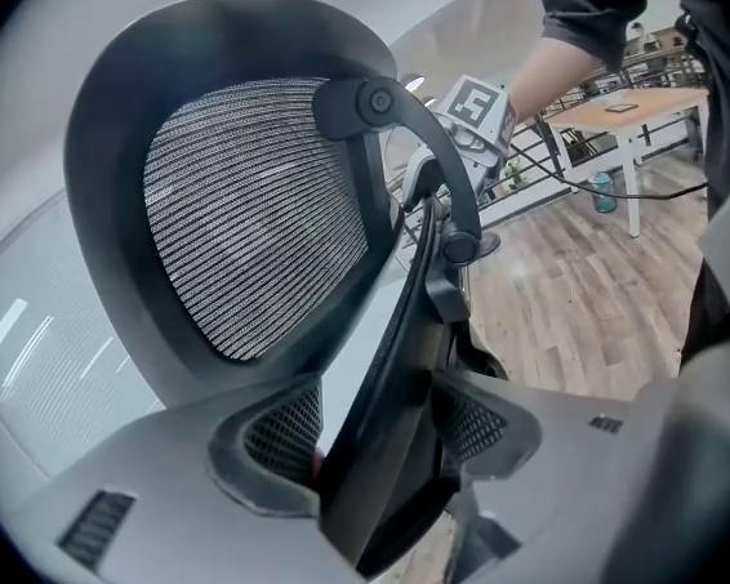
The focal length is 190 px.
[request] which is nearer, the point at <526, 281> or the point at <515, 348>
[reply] the point at <515, 348>
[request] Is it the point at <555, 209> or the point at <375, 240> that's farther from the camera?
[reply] the point at <555, 209>
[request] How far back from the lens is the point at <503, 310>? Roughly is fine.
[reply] 99 cm
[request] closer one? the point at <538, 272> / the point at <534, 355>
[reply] the point at <534, 355>
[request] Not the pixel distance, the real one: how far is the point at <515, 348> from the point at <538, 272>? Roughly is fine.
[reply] 55 cm
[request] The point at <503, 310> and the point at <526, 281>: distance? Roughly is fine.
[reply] 25 cm
